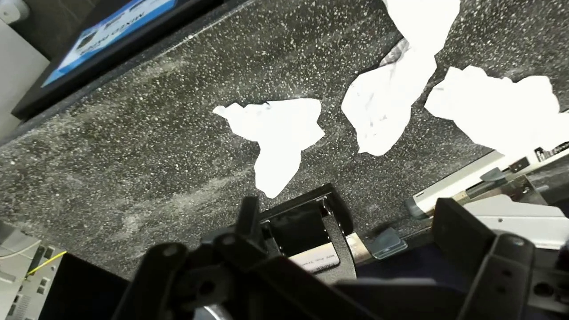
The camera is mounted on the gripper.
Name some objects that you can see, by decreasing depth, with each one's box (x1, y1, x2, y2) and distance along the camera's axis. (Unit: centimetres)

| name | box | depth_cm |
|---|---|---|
| black metal bracket | [259, 184, 356, 283] | 54.9 |
| crumpled white paper | [425, 66, 569, 157] | 43.7 |
| crumpled white paper | [213, 98, 325, 198] | 43.5 |
| crumpled white paper | [341, 0, 460, 156] | 39.5 |

